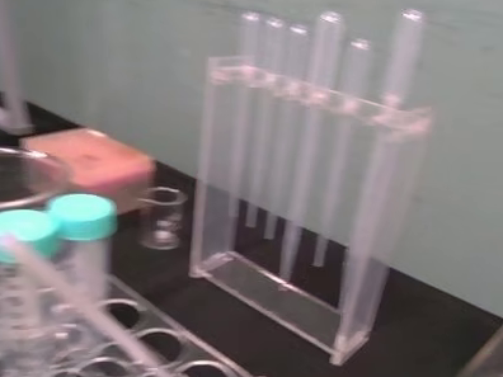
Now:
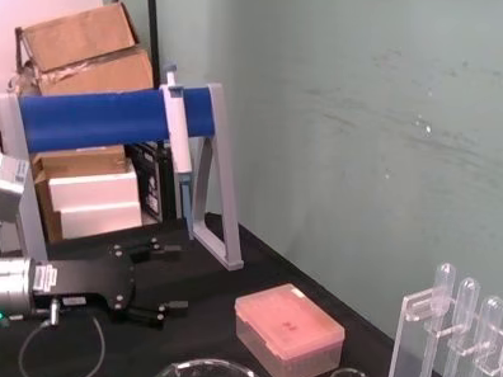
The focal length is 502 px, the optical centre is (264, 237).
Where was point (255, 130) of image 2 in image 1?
[33, 15]
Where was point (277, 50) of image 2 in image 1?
out of view
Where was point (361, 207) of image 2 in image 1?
[160, 88]
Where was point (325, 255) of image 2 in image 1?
hidden
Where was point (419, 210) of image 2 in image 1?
hidden
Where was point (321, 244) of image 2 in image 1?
[122, 137]
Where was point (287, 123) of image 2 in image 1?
[71, 3]
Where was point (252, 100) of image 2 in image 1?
out of view
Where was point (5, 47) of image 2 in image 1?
out of view
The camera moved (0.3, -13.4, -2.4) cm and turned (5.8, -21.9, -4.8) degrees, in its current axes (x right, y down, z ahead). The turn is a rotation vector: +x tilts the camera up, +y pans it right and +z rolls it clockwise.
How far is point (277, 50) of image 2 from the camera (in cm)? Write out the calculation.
Match in image 1: out of view, so can't triangulate
Estimated depth ~ 122.4 cm
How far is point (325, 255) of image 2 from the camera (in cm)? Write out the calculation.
Match in image 1: hidden, so can't triangulate
Estimated depth ~ 121.8 cm
